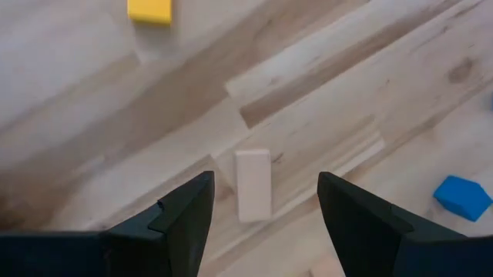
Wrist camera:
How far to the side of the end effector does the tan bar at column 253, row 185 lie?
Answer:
Left 0.6 cm.
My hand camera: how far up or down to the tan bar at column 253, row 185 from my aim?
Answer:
Down 5.9 cm.
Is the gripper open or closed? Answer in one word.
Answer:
Open
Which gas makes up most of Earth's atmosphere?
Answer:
Nitrogen
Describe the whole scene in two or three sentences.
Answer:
Two black gripper fingers reach in from the bottom of the photo over a surface with a wood-plank pattern. A pale tan bar lies between and just ahead of the fingers. A yellow block is cut off by the top edge, and a blue block sits at the right.
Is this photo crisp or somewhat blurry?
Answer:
Somewhat blurry
